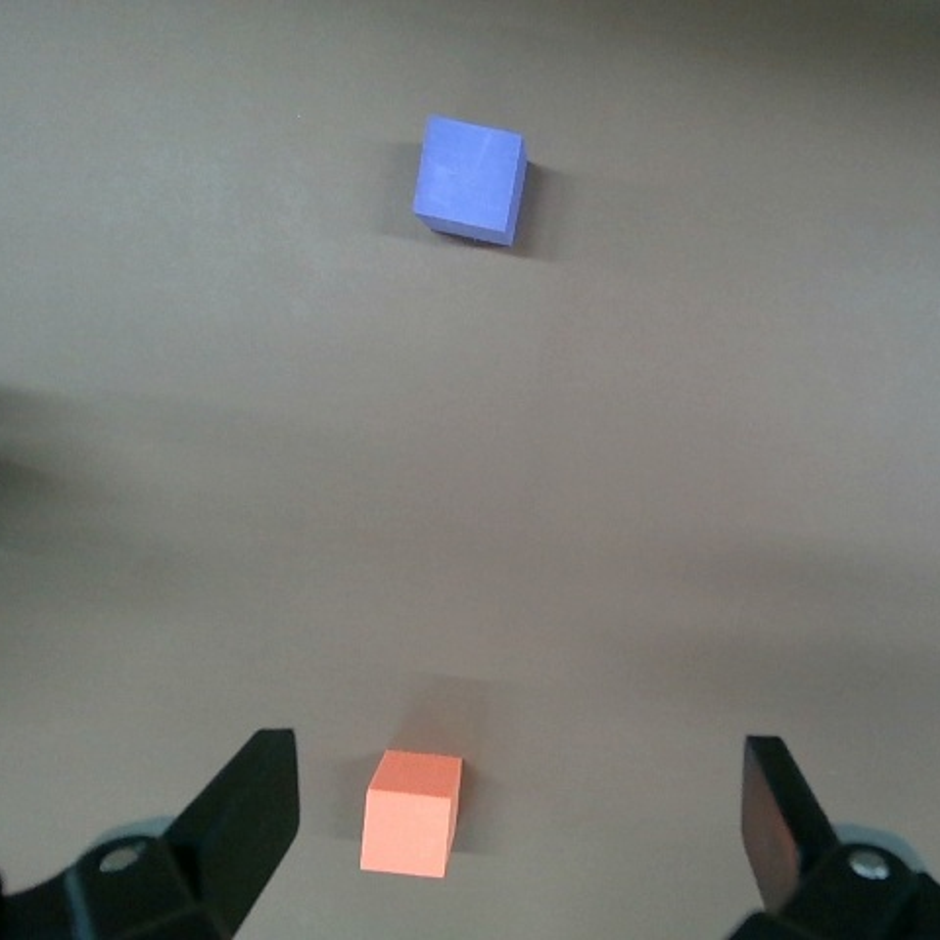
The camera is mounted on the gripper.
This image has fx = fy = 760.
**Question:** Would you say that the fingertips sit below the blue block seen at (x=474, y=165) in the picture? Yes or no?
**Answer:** yes

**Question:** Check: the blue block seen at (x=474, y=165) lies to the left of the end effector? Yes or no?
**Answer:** yes

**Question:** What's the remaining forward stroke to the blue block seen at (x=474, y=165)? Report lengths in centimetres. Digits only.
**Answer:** 33

